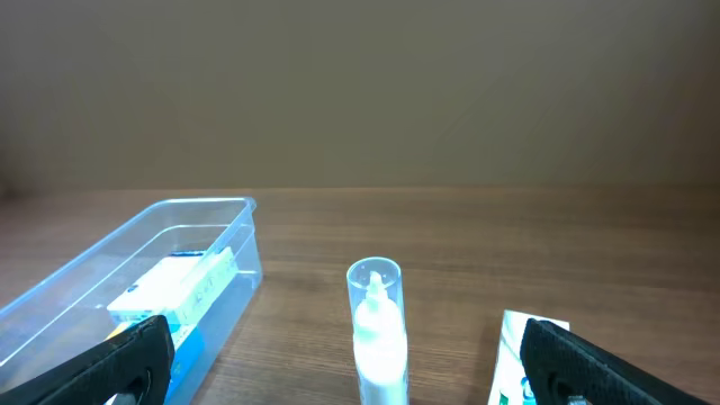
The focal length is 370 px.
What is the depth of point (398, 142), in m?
0.584
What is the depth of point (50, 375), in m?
0.062
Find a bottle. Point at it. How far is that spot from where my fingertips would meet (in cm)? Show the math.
Where the fingertips would meet: pixel (355, 335), depth ≈ 9.5 cm
Bottle: pixel (374, 273), depth ≈ 19.3 cm
Ahead = object depth − fingertip depth = 19.3 − 9.5 = 9.8 cm
Right of the fingertips ≈ 0.9 cm
Down from the fingertips ≈ 0.3 cm
Straight-line distance = √(ahead² + right² + down²) = √(9.8² + 0.9² + 0.3²) = 9.8 cm
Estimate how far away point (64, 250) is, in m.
0.553
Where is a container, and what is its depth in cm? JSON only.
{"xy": [59, 320], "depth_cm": 30.5}
